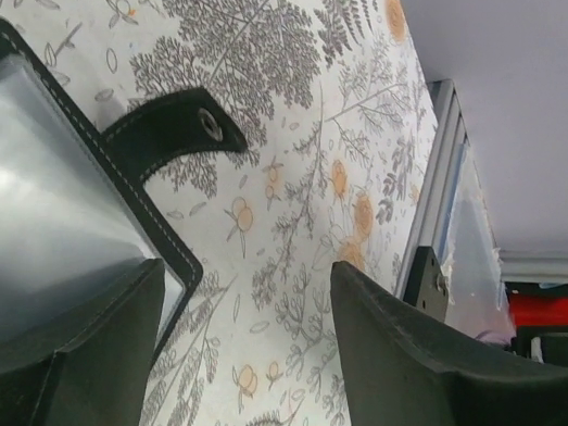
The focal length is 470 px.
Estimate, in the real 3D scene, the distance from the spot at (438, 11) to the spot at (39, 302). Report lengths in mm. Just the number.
449
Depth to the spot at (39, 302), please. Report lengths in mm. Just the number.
113
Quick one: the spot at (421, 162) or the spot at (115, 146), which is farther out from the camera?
spot at (421, 162)
